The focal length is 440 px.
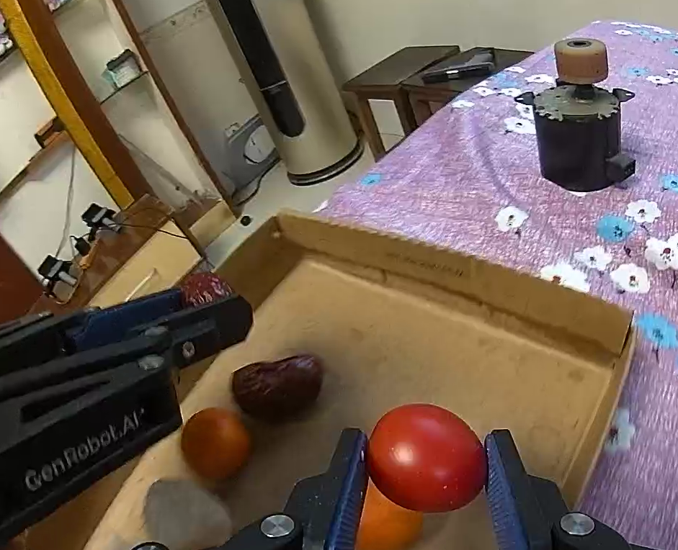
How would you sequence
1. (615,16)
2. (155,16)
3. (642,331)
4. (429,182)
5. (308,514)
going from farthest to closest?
1. (155,16)
2. (615,16)
3. (429,182)
4. (642,331)
5. (308,514)

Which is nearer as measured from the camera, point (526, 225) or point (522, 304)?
point (522, 304)

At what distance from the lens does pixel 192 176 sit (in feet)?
6.471

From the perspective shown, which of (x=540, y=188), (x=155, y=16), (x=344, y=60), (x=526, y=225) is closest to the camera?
(x=526, y=225)

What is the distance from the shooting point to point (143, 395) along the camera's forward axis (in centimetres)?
9.4

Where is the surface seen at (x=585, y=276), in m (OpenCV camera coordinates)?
(0.120, -0.001, 0.194)

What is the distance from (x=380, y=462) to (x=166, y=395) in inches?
2.20

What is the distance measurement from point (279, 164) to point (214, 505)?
220.1 centimetres

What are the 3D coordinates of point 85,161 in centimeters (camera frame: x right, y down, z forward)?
(-111.1, -50.9, 165.3)

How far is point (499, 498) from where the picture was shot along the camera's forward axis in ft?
0.285

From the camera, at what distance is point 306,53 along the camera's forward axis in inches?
66.28

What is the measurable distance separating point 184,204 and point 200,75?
597mm

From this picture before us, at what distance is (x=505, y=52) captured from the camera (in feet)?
3.988

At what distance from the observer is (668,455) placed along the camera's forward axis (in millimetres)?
126

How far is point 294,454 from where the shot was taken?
7.38 inches

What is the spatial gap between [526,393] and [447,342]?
0.150 feet

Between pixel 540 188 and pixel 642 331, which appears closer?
pixel 642 331

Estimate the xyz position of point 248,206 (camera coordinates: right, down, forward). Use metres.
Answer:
(-0.438, -0.327, 2.080)

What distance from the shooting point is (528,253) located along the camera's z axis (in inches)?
8.51

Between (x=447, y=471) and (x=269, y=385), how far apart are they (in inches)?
4.34

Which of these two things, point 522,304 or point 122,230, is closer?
point 522,304

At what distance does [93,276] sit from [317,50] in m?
1.265

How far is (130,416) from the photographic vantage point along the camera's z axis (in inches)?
3.48
